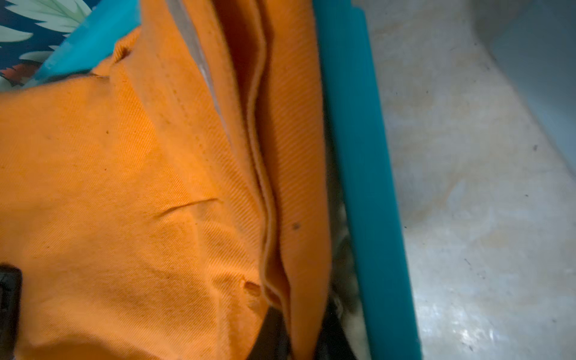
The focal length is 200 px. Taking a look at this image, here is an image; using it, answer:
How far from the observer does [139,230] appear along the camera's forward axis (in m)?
0.166

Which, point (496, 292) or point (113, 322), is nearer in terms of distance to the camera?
point (496, 292)

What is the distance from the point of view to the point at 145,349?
155mm

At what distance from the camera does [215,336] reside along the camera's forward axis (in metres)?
0.136

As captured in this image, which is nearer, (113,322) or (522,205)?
(522,205)

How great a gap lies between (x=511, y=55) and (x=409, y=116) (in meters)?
0.062

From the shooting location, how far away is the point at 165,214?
0.157m

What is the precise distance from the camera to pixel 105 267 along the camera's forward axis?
17.2 centimetres

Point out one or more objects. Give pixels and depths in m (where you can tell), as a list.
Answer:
- basket (358, 156)
- orange pants (109, 202): 0.172 m

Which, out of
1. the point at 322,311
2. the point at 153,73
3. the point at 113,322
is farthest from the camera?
the point at 113,322

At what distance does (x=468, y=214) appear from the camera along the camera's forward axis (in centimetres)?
14.3

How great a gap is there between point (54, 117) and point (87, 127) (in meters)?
0.032

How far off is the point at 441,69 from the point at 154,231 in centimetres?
24.2

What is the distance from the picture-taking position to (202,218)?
0.140 metres

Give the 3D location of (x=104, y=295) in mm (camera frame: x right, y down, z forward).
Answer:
(-156, 91, 168)

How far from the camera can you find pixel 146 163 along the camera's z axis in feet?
0.516

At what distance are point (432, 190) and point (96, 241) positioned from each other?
279 mm

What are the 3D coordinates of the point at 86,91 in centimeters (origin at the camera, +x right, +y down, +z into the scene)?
(-16.5, -6.5, 16.2)
